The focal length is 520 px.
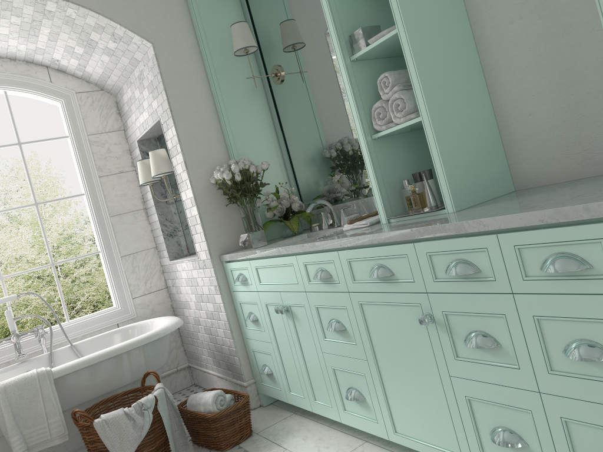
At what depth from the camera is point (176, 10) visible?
3896 mm

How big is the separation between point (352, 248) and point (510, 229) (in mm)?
901

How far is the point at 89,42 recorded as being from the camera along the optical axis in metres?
3.98

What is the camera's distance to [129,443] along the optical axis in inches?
113

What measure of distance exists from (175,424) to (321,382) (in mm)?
1006

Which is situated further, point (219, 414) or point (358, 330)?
point (219, 414)

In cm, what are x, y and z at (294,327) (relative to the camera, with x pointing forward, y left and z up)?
(312, 4, -74)

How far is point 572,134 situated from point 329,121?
167 centimetres

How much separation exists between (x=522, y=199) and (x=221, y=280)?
7.62ft

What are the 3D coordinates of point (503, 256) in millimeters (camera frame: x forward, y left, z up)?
(1777, -689, -178)

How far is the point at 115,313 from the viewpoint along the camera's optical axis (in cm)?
452

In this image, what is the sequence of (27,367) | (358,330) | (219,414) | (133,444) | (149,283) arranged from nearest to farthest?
(358,330) < (133,444) < (219,414) < (27,367) < (149,283)

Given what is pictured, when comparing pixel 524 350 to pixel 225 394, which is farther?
pixel 225 394

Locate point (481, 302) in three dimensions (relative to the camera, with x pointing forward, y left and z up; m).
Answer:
(1.90, -0.66, -0.36)

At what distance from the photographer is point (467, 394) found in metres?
2.06

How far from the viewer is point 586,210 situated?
4.93ft

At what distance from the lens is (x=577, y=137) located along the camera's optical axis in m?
2.21

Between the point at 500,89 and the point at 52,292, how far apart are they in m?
8.49

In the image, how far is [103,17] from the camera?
3.62 meters

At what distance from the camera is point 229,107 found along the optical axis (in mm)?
3952

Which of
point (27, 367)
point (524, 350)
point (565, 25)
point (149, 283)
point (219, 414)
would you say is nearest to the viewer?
point (524, 350)

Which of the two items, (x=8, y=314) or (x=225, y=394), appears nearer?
(x=225, y=394)

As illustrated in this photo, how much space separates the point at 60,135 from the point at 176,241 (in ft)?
19.2
